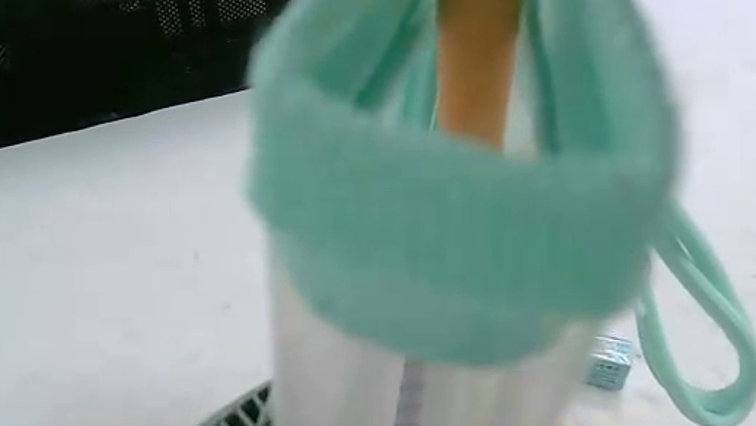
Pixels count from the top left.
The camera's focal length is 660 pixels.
Longest visible extent of the small box? Use centimetres. Judging from the image, the small box is about 2.2 cm long.
